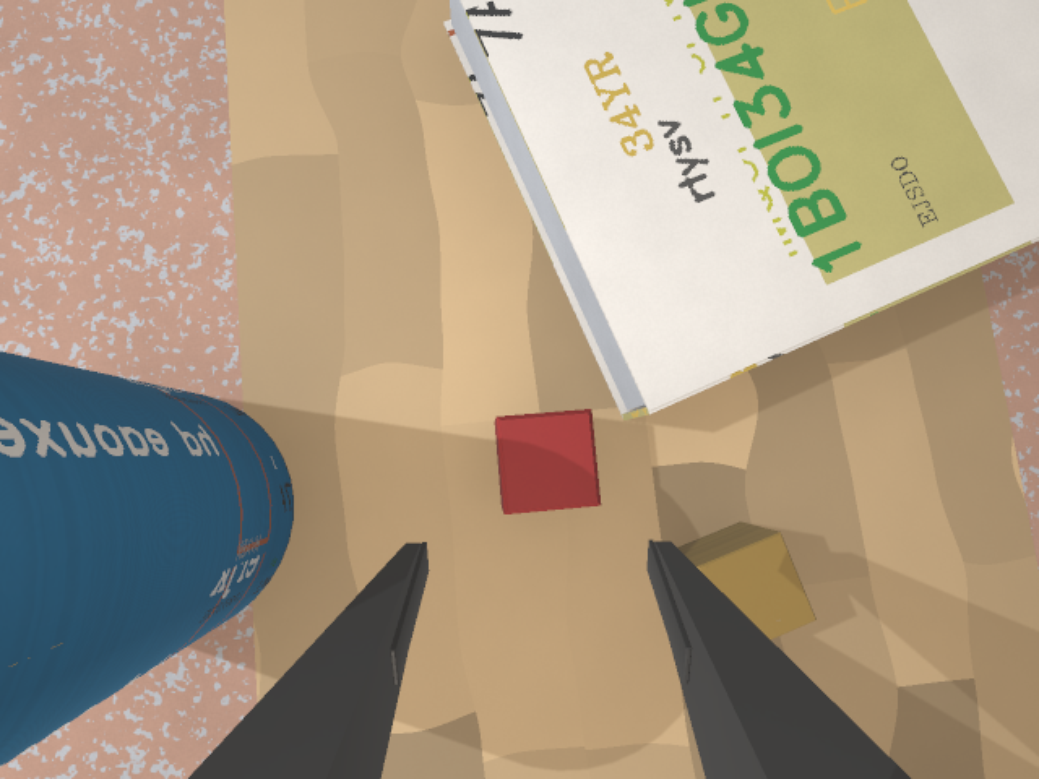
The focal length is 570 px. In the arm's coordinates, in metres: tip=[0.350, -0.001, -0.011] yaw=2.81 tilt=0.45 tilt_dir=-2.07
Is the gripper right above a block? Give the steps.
Block: pixel (547, 461)
Going straight down, the gripper lands at: (516, 516)
Gap right in the picture ≈ 0.007 m
Gap up in the picture ≈ 0.016 m
Picture right, in the arm's axes = (cos(yaw), sin(yaw)) = (cos(2.81), sin(2.81)) = (-0.946, 0.326)
Picture up, in the arm's axes = (-sin(yaw), cos(yaw)) = (-0.326, -0.946)
Move = gap right × picture right + gap up × picture up = 0.007 × (-0.946, 0.326) + 0.016 × (-0.326, -0.946) = (-0.012, -0.013) m
Target = tip + move = (0.350, -0.001) + (-0.012, -0.013) = (0.338, -0.014) m
Distance to move = √((-0.012)² + (-0.013)²) = 0.018 m
Lined up (within 0.02 m)? 0.018 < 0.02, so yes
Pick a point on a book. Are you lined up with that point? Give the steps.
Book: pixel (755, 164)
Going straight down, the gripper lands at: (516, 516)
Gap right in the picture ≈ 0.064 m
Gap up in the picture ≈ 0.094 m
Picture right, in the arm's axes = (cos(yaw), sin(yaw)) = (cos(2.81), sin(2.81)) = (-0.946, 0.326)
Picture up, in the arm's axes = (-sin(yaw), cos(yaw)) = (-0.326, -0.946)
Move = gap right × picture right + gap up × picture up = 0.064 × (-0.946, 0.326) + 0.094 × (-0.326, -0.946) = (-0.091, -0.068) m
Target = tip + move = (0.350, -0.001) + (-0.091, -0.068) = (0.259, -0.069) m
Distance to move = √((-0.091)² + (-0.068)²) = 0.114 m
Lined up (within 0.02 m)? 0.114 ≥ 0.02, so no
